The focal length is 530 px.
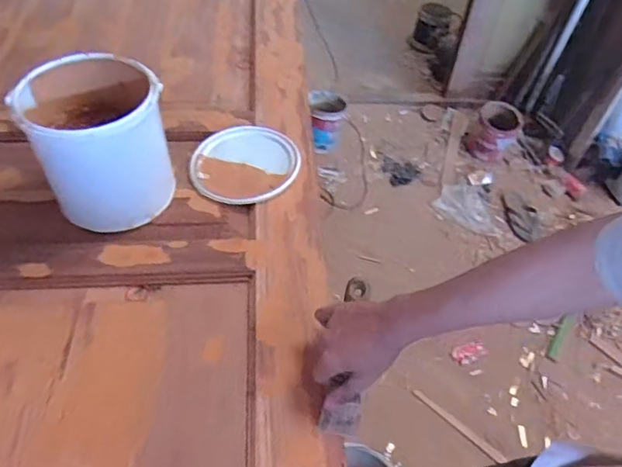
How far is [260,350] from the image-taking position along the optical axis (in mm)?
670

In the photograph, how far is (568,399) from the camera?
5.197ft

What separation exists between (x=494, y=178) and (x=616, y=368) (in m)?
0.92

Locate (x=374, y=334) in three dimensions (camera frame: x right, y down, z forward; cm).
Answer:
(6.8, 10.8, 56.3)

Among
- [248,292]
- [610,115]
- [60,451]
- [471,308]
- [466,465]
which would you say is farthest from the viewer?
[610,115]

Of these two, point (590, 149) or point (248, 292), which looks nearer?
point (248, 292)

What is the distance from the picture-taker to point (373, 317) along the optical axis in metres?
0.57

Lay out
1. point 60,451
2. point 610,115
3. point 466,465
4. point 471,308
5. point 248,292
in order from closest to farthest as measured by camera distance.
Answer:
1. point 471,308
2. point 60,451
3. point 248,292
4. point 466,465
5. point 610,115

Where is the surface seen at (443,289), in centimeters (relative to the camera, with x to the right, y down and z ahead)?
(13.4, 5.7, 53.5)

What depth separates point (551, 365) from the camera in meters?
1.65

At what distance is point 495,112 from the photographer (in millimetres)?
2302

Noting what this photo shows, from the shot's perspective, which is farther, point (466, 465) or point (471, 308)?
point (466, 465)

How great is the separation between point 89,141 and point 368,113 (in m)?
1.95

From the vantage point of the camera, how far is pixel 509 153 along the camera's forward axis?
92.05 inches

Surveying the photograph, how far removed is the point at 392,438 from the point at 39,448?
3.604 feet

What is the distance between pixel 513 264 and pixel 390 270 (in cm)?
138.3

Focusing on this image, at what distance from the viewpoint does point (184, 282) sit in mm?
737

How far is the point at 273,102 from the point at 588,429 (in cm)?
132.6

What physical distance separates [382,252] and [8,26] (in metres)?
1.32

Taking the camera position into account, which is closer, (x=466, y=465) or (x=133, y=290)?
(x=133, y=290)

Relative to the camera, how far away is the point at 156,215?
31.53 inches

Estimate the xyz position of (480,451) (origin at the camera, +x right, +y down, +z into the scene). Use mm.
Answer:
(472, 608, 1465)

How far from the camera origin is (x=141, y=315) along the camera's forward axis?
2.256 feet
